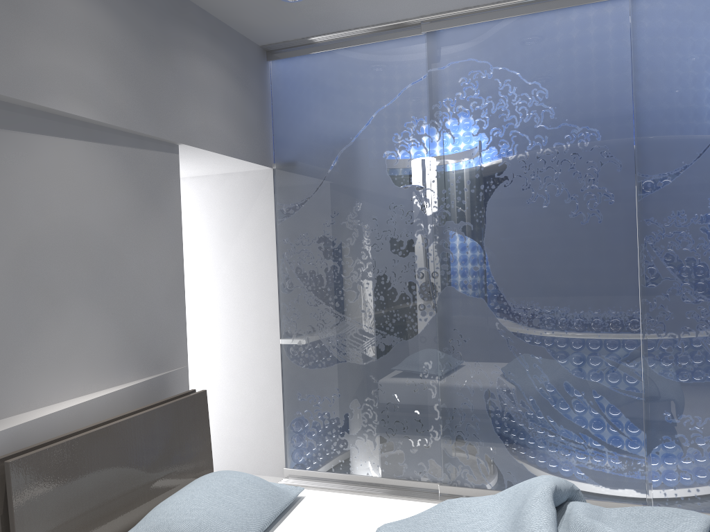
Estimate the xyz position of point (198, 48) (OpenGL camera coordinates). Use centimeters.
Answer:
(-81, 113, -319)

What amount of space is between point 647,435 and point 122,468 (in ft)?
8.21

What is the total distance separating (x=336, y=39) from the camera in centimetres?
374

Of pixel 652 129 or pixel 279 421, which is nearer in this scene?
pixel 652 129

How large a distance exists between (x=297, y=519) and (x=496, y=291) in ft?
5.55

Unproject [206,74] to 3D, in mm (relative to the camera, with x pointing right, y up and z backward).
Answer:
(-784, 1016, -3258)

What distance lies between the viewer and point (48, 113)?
2.32m

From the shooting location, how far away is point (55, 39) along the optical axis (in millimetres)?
2294

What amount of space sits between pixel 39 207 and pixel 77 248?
23 centimetres

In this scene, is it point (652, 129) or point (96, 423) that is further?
point (652, 129)

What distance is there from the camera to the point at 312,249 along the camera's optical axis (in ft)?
12.6

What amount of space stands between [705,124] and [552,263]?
38.8 inches

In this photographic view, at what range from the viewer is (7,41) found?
2096mm

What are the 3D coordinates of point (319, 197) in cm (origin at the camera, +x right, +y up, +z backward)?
(-22, 42, -381)

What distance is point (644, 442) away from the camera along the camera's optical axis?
124 inches

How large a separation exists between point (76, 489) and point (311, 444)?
193 centimetres

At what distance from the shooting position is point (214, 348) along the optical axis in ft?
13.6

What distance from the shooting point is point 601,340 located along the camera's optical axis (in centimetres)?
322

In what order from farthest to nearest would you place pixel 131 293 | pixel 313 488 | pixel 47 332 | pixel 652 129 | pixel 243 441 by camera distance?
1. pixel 243 441
2. pixel 313 488
3. pixel 652 129
4. pixel 131 293
5. pixel 47 332

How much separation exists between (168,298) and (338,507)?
1261 mm

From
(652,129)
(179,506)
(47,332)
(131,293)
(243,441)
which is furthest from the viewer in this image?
(243,441)

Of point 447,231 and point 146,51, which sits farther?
point 447,231

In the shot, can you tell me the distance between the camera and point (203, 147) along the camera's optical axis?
3.20 meters
